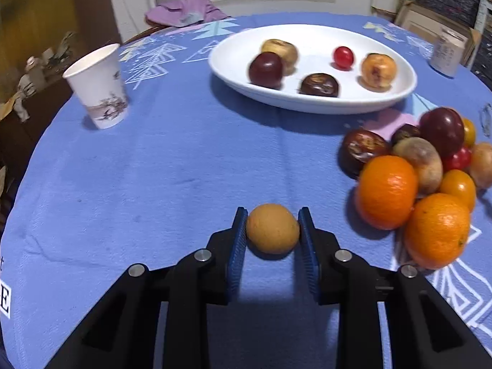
Jaw opening for the small tan round fruit seen at (272, 228)?
Answer:
Side to side, the width of the small tan round fruit seen at (272, 228) is about 3 centimeters.
checking depth order, the small tan round fruit seen at (272, 228) or the paper cup nearer the camera?
Answer:
Measured from the camera, the closer of the small tan round fruit seen at (272, 228) and the paper cup is the small tan round fruit.
dist the small tan round fruit seen at (272, 228) to the paper cup seen at (93, 77)?
Answer:
distance from the small tan round fruit seen at (272, 228) to the paper cup seen at (93, 77) is roughly 22 centimeters
Depth to the white oval plate, please.
Answer:
The scene depth at the white oval plate is 32 centimeters.
